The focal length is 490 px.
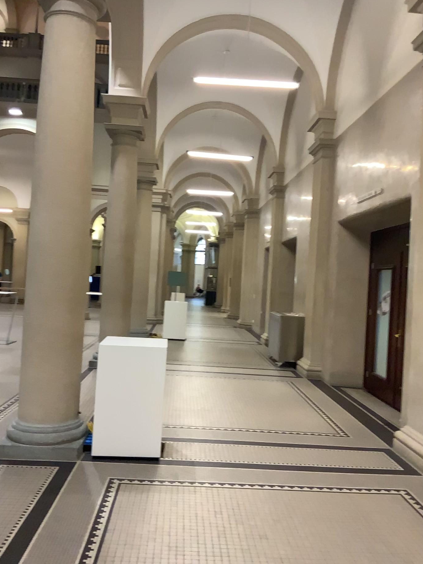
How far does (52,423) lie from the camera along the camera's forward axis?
4426 millimetres

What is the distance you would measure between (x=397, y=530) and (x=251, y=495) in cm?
103

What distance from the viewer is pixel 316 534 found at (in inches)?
128

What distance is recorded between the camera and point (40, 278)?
14.2 feet

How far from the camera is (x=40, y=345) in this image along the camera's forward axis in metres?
4.31

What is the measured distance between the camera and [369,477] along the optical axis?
4272 millimetres

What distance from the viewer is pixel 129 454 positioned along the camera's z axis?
4.34m

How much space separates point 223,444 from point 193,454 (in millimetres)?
401

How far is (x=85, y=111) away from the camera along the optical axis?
4.41 m

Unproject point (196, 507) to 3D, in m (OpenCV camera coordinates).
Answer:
(-0.11, 1.59, 3.51)

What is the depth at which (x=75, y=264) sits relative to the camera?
4512 millimetres

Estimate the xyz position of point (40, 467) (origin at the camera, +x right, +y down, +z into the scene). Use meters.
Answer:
(-1.39, 1.52, 4.05)

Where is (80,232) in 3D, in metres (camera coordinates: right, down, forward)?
(-1.21, -0.46, 4.53)

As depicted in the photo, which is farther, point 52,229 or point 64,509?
point 52,229

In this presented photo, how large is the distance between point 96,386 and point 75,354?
0.40m

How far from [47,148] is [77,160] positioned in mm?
276

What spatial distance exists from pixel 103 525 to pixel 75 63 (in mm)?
3731

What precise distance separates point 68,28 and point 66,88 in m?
0.52

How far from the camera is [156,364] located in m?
4.39
